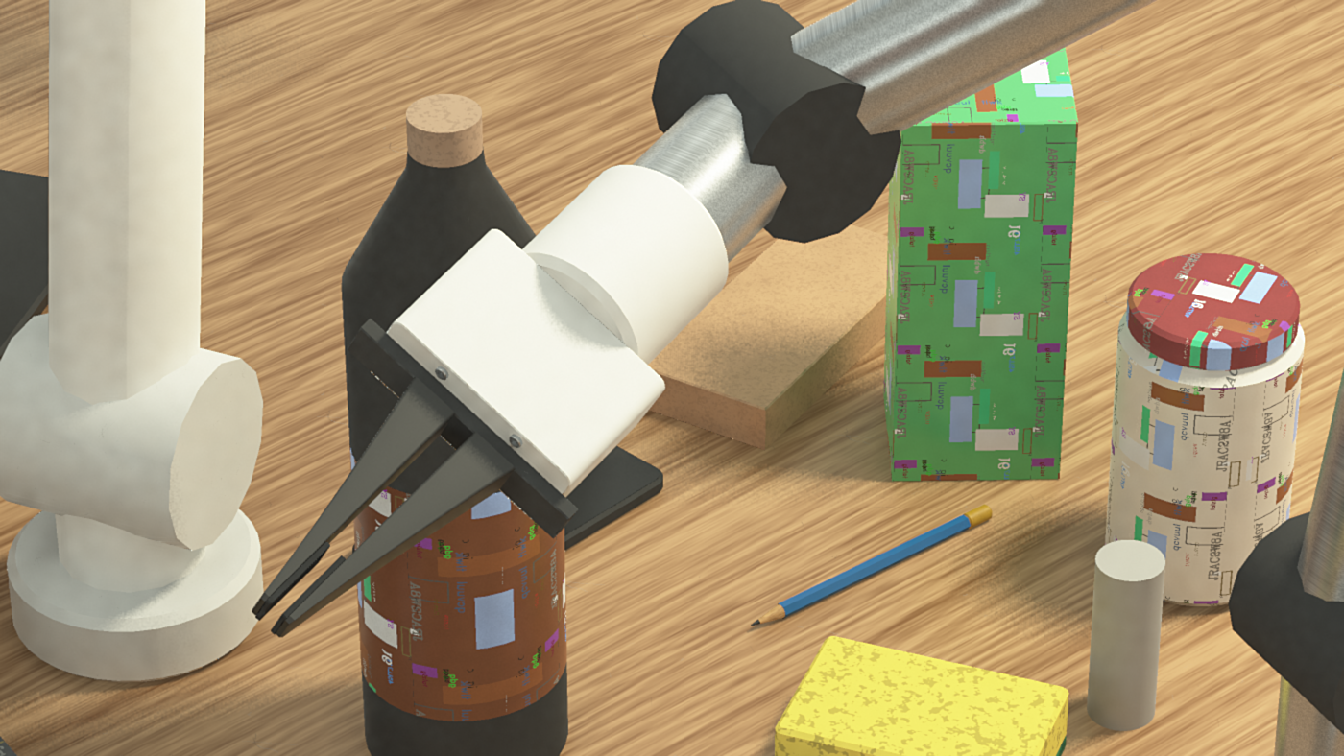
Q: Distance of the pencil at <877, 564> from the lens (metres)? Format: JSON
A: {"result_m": 2.10}
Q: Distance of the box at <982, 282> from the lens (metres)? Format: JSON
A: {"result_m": 2.10}
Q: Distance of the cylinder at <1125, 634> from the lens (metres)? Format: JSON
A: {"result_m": 1.98}
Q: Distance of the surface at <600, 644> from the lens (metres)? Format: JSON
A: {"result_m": 2.06}
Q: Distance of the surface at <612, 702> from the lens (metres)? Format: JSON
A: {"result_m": 2.03}
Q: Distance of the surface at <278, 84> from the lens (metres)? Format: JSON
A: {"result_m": 2.46}
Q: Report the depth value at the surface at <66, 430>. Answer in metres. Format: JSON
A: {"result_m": 1.99}
